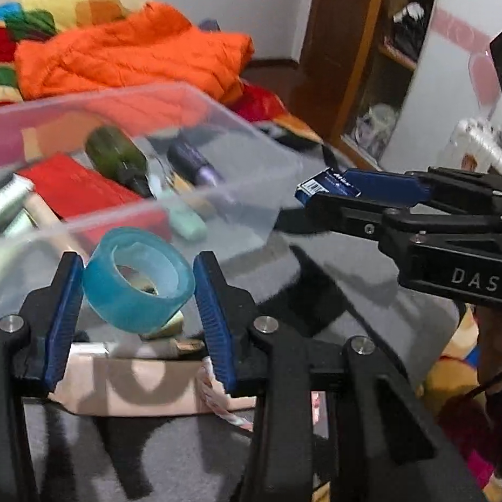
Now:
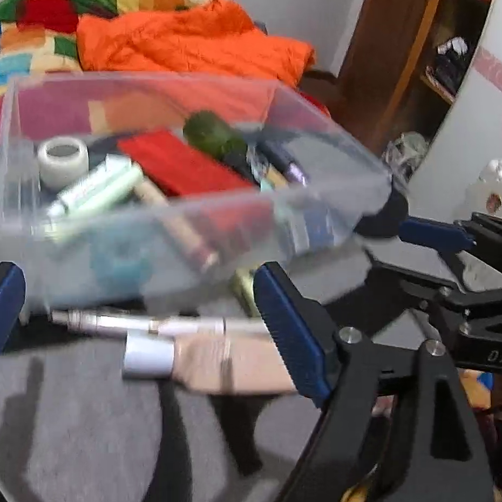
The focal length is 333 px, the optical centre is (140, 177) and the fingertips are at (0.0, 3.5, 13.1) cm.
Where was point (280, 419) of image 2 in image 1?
[171, 443]
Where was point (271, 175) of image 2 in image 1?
[177, 181]
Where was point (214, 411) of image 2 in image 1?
[99, 433]
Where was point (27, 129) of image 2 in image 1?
out of view
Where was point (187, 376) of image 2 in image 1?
[64, 399]
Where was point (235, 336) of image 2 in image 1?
[116, 358]
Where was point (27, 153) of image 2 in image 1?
out of view
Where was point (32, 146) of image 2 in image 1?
out of view
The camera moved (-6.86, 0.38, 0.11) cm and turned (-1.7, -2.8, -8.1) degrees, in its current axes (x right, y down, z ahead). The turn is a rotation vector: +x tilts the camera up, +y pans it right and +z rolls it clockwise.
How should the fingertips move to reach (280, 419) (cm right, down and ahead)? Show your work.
Same point in image 1: (171, 443)
Lens distortion: too large to triangulate
Estimated depth ≈ 12.6 cm
Right of the camera ≈ 7.3 cm
Down from the camera ≈ 12.5 cm
From the fingertips = (right, down, depth) - fingertips = (7.3, 12.5, 12.6) - (0.0, 3.5, 13.1) = (7.3, 9.0, -0.5) cm
Between the fingers? no
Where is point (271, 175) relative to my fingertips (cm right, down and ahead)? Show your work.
Same point in image 1: (177, 181)
Lens distortion: too large to triangulate
Estimated depth ≈ 26.6 cm
Right of the camera ≈ 11.1 cm
Down from the camera ≈ -0.2 cm
From the fingertips = (right, down, depth) - fingertips = (11.1, -0.2, 26.6) - (0.0, 3.5, 13.1) = (11.1, -3.7, 13.5) cm
Between the fingers? no
